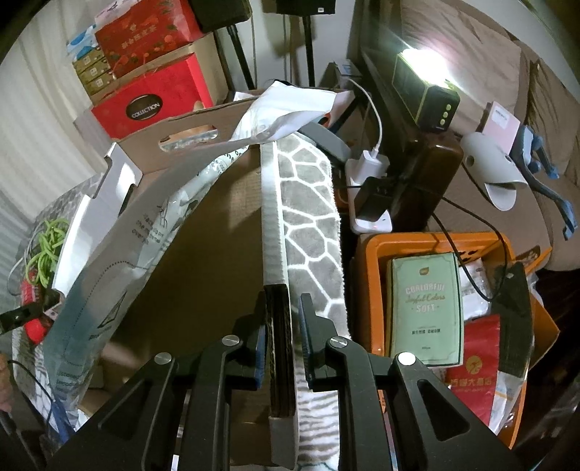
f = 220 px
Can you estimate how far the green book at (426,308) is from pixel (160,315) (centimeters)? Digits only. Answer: 24.0
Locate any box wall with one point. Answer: (279,344)
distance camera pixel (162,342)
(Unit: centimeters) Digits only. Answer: 13.4
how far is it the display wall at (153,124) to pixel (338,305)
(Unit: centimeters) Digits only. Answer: not in view
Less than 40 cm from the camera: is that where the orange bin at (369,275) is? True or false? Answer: true
